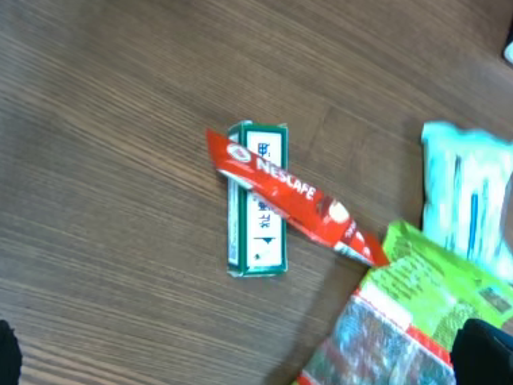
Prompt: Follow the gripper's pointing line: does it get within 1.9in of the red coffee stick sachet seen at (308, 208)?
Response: no

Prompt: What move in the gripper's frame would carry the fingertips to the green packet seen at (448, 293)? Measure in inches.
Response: right 6.1, then down 5.5, then forward 7.3

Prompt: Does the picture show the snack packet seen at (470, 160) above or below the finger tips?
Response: above

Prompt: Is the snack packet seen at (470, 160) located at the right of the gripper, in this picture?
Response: yes

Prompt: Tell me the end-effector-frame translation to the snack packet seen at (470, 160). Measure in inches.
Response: right 7.1, then down 2.2, then forward 9.6

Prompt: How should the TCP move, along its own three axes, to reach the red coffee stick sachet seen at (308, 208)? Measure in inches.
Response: right 1.8, then down 2.5, then forward 7.0

